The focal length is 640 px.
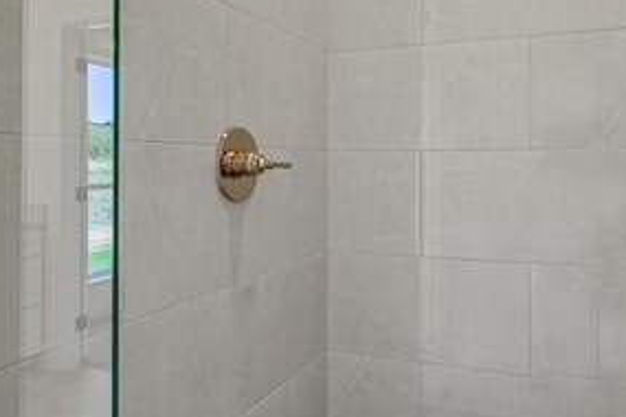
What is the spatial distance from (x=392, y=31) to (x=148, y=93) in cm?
82

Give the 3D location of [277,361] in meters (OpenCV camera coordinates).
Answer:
(-0.07, 0.33, 1.44)

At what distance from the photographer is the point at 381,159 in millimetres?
1622

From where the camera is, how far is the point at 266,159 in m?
1.33

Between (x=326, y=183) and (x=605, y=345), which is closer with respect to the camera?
(x=605, y=345)

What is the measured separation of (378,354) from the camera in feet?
5.45

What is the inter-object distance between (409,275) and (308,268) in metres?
0.26

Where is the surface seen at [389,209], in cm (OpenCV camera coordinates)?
(20, 0, 162)

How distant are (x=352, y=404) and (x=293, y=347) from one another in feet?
1.00

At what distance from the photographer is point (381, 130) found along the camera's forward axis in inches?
63.6

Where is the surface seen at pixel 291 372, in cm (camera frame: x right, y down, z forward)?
(-5, 37, 151)

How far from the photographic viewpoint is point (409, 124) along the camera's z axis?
158cm

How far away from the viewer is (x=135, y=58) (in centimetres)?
92

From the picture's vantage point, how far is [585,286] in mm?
1428

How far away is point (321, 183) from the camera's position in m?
1.65

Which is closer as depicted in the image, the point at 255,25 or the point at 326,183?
the point at 255,25

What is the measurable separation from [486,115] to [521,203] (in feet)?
0.73

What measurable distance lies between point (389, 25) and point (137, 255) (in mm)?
939

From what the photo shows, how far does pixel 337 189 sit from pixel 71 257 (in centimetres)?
115

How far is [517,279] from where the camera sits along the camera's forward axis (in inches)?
58.8

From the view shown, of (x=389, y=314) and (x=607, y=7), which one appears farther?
(x=389, y=314)
